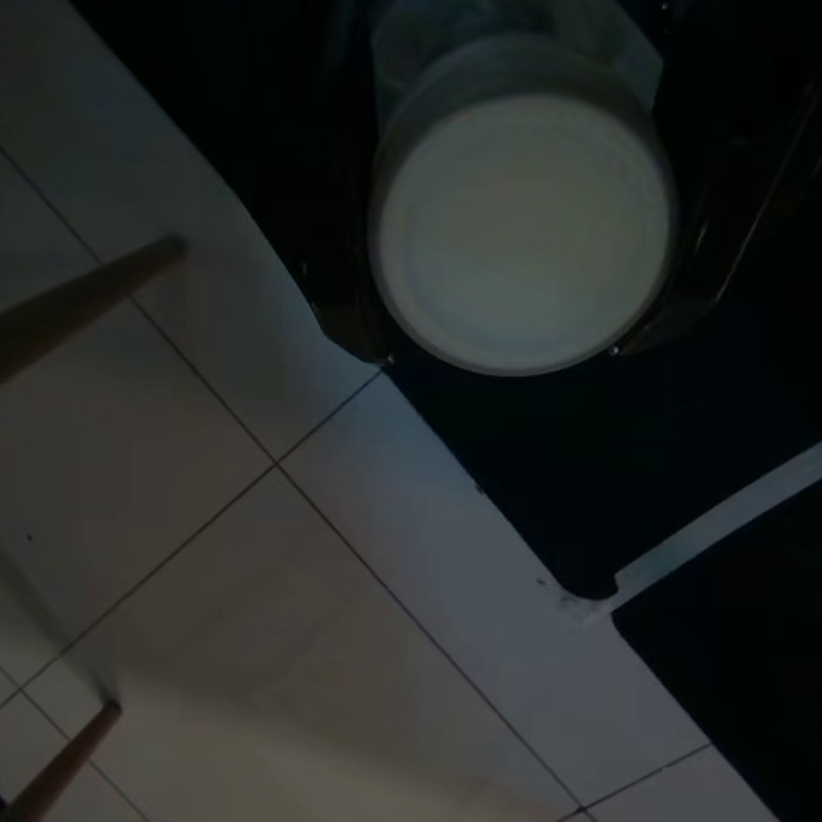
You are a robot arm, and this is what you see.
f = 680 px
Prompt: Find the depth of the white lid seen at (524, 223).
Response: 71mm, roughly.

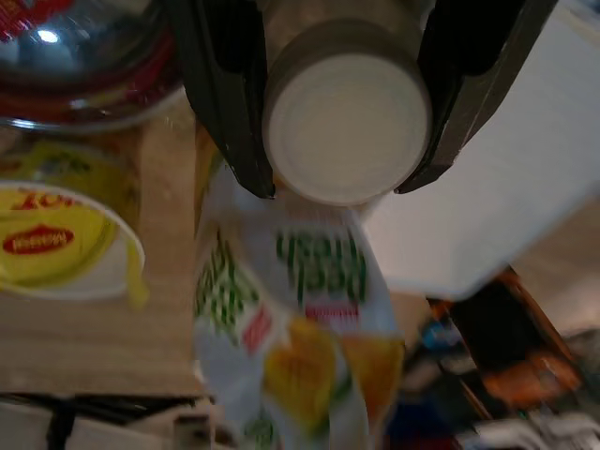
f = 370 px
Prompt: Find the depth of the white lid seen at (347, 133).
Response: 76mm, roughly.

